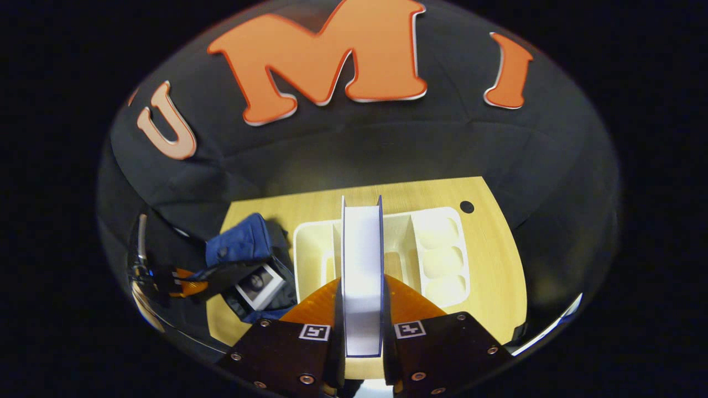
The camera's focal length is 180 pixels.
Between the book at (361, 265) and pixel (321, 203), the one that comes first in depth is the book at (361, 265).
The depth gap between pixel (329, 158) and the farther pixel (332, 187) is 16 cm.
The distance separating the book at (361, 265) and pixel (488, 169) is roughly 65 cm.
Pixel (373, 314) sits 10 cm from the camera.
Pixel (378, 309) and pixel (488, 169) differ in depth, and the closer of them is pixel (378, 309).
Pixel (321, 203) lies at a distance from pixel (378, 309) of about 52 cm.
